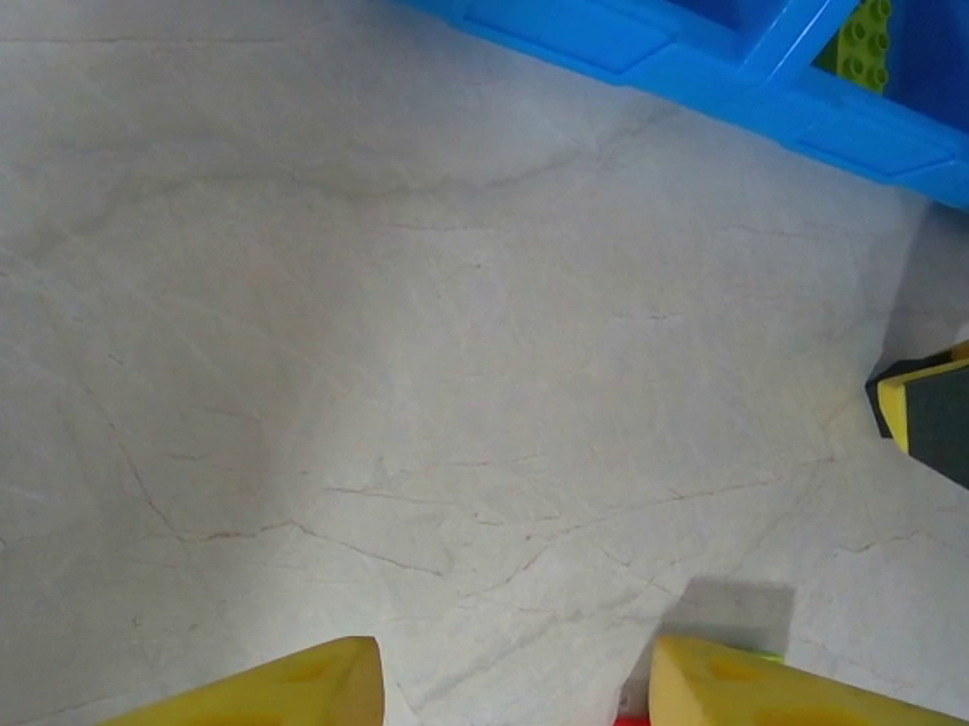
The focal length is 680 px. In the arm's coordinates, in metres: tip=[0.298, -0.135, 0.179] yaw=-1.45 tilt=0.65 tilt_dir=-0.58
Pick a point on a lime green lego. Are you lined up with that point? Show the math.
Lime green lego: pixel (855, 56)
Going straight down, the gripper lands at: (308, 531)
Error right in the picture ~ 0.238 m
Error up in the picture ~ 0.206 m
Picture right, in the arm's axes = (cos(yaw), sin(yaw)) = (cos(-1.45), sin(-1.45)) = (0.121, -0.993)
Picture up, in the arm's axes = (-sin(yaw), cos(yaw)) = (0.993, 0.121)
Move = error right * picture right + error up * picture up = 0.238 * (0.121, -0.993) + 0.206 * (0.993, 0.121) = (0.233, -0.211) m
Goal = tip + move = (0.298, -0.135) + (0.233, -0.211) = (0.531, -0.346) m
Length of the move = sqrt(0.233**2 + (-0.211)**2) = 0.314 m
Lined up (within 0.02 m)? 0.314 >= 0.02, so no
